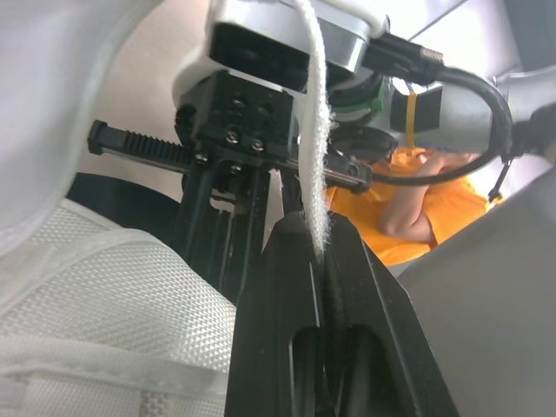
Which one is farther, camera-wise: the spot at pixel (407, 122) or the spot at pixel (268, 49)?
the spot at pixel (407, 122)

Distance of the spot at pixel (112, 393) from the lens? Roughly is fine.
approximately 76 mm

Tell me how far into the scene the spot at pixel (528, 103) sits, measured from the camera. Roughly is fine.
approximately 261 mm

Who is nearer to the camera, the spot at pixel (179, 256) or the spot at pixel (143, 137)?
the spot at pixel (179, 256)

